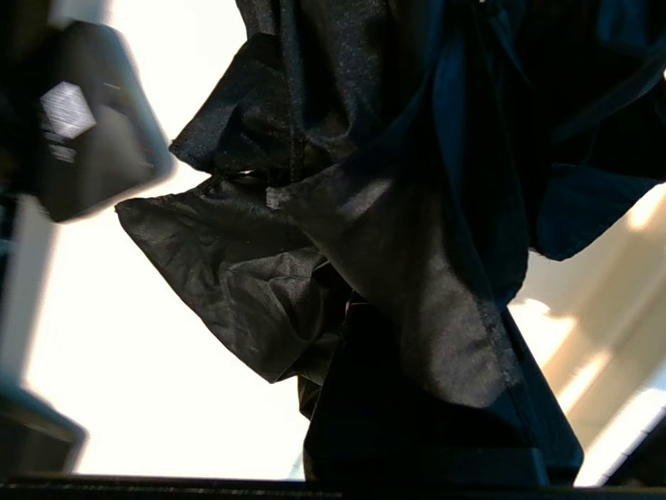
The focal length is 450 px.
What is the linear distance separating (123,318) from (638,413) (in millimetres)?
379

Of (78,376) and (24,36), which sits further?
(78,376)

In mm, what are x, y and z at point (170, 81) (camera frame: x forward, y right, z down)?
(308, -107, -112)

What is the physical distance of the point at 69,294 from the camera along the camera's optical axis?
15.27 inches

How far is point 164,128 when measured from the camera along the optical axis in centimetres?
31.9

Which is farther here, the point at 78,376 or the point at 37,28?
the point at 78,376

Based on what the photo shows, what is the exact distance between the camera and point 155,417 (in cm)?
39.6

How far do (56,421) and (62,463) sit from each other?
1.45 inches

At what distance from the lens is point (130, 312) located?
374 mm

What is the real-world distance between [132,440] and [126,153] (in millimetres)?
259

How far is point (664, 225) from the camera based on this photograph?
0.296 meters

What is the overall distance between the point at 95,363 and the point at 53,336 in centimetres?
4.4

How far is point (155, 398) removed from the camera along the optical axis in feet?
1.281

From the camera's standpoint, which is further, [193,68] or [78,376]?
[78,376]

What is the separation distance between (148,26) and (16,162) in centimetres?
14.0

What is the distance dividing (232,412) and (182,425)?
54mm

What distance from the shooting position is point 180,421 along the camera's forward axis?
38.8cm

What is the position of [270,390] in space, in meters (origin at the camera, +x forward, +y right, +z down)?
(0.346, -0.047, 0.107)

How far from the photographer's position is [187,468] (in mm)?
400

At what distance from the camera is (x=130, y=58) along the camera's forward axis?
31.2cm

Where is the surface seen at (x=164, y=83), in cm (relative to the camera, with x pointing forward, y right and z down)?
(31.0, -11.1, -11.1)
